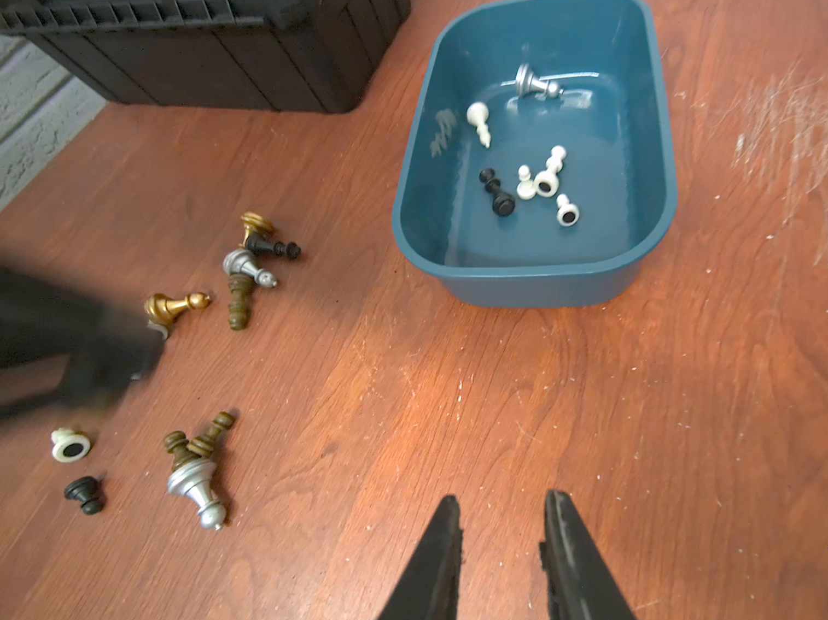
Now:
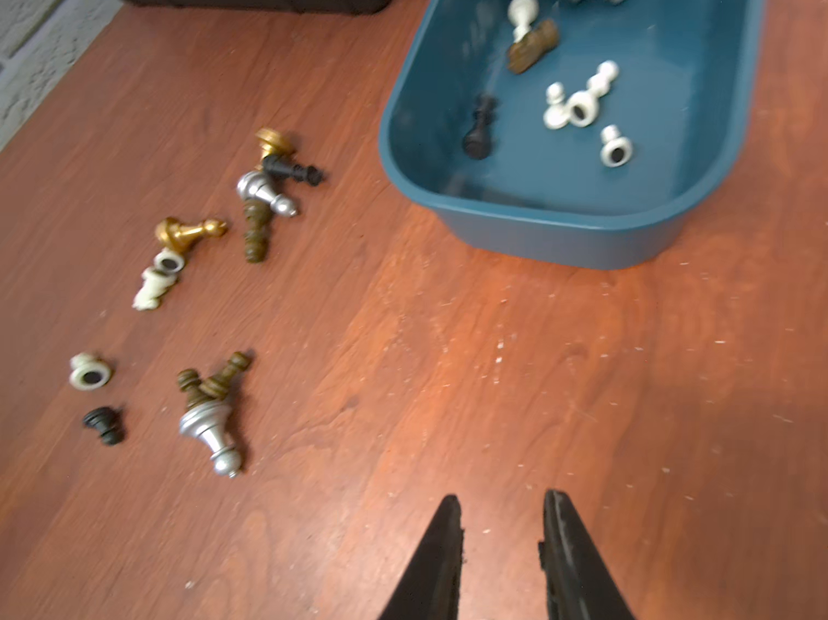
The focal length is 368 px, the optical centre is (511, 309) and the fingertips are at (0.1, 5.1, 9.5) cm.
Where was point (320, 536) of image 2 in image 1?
[303, 575]
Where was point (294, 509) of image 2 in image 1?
[278, 553]
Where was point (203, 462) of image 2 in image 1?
[187, 520]
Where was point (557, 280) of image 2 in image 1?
[505, 328]
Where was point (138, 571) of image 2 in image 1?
out of view
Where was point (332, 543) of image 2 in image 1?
[314, 580]
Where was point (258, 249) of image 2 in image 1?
[241, 318]
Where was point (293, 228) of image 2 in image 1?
[274, 297]
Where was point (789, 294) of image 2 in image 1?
[682, 327]
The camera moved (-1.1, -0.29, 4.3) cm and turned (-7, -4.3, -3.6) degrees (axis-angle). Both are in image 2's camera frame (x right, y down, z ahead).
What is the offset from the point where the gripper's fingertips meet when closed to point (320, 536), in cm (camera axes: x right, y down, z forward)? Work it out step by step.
Match in image 1: (303, 575)
Lens distortion: small, but non-square pixels can throw off triangulation
Estimated depth: about 19.3 cm
Right of the camera: about -10.0 cm
Down from the camera: about 11.1 cm
From the fingertips = (right, down, depth) - fingertips = (-10.0, 11.1, 19.3) - (0.1, 5.1, 9.5) = (-10.1, 6.0, 9.8) cm
Between the fingers? no
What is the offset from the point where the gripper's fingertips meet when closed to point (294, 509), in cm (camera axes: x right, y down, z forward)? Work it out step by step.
Match in image 1: (278, 553)
Lens distortion: small, but non-square pixels can throw off triangulation
Estimated depth: about 20.0 cm
Right of the camera: about -11.8 cm
Down from the camera: about 10.2 cm
From the fingertips = (right, down, depth) - fingertips = (-11.8, 10.2, 20.0) - (0.1, 5.1, 9.5) = (-11.9, 5.1, 10.5) cm
Between the fingers? no
